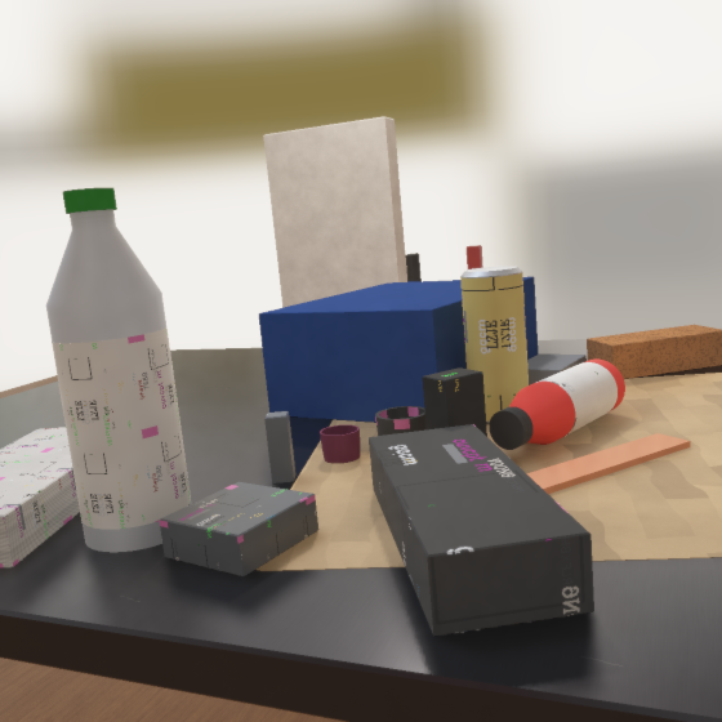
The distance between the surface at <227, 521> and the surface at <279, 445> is 5.2 inches.
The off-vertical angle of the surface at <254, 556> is 0°.
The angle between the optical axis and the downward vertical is 80°.
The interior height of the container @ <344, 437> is 0.8 inches.
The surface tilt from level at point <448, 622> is 90°.
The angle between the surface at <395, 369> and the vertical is 0°.
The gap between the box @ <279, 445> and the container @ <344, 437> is 1.3 inches.
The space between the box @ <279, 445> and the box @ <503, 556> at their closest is 2.7 inches.
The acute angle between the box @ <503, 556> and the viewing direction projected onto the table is 6°.
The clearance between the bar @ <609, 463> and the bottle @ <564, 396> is 1.2 inches.
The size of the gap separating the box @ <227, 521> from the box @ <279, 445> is 2.4 inches.
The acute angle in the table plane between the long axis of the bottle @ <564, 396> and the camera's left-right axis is 48°.
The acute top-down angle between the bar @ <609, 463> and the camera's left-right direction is 29°.
